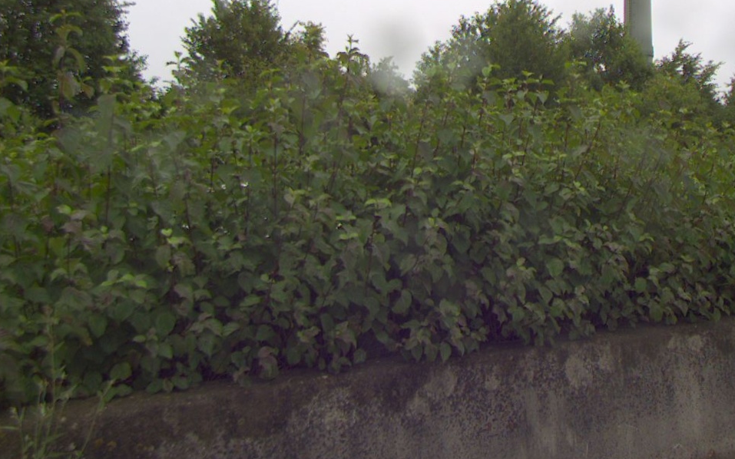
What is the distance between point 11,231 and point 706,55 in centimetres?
4578

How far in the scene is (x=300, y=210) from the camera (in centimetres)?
271

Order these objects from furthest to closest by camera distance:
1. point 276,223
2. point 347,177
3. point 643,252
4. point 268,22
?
point 268,22 → point 643,252 → point 347,177 → point 276,223

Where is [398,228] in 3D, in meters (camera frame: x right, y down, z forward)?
(0.11, -0.01, 2.66)

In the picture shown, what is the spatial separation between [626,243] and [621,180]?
0.26 metres

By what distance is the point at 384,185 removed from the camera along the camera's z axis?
2956mm

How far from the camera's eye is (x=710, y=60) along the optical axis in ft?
142

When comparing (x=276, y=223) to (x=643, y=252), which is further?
(x=643, y=252)

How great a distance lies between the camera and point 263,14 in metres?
32.5

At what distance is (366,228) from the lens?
9.06 ft

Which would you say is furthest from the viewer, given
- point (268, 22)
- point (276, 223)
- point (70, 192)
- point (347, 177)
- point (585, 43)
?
point (585, 43)

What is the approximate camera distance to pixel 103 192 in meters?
2.37

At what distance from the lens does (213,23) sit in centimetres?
3206

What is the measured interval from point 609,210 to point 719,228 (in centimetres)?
44

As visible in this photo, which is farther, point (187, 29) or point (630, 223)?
point (187, 29)

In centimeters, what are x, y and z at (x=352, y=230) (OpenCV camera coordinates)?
(-5, 0, 286)

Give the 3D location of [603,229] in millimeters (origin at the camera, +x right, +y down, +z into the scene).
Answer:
(1011, 3, 3191)

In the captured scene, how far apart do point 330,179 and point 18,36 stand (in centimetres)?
2459

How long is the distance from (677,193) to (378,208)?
2.07m

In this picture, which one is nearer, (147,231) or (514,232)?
(147,231)

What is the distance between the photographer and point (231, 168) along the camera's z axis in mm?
2516

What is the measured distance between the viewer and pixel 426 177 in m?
2.78

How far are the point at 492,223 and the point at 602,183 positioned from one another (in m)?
0.77
